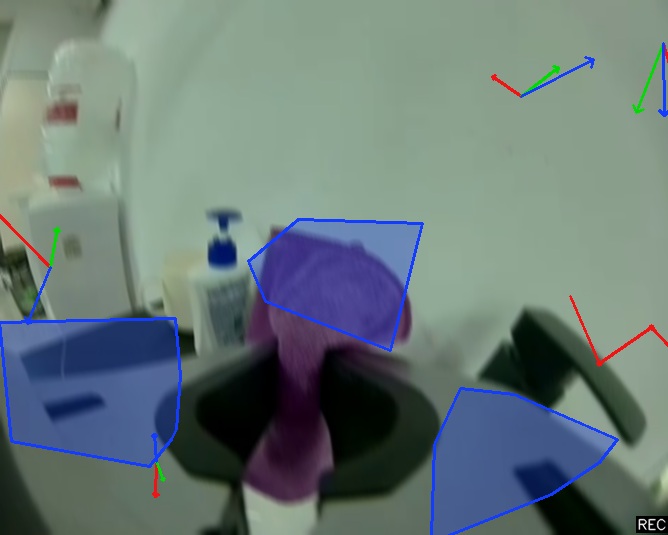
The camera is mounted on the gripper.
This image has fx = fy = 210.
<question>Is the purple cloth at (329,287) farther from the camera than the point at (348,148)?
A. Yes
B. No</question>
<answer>B</answer>
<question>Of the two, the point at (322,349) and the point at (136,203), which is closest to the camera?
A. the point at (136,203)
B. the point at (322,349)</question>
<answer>B</answer>
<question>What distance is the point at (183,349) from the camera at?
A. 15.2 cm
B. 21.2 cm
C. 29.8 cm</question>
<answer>B</answer>
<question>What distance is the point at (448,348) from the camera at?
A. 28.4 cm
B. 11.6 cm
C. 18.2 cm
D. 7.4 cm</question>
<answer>C</answer>
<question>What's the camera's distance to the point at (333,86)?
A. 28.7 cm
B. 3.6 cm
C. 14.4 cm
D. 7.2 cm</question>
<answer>C</answer>
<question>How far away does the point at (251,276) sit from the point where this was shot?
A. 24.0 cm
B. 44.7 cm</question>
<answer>A</answer>
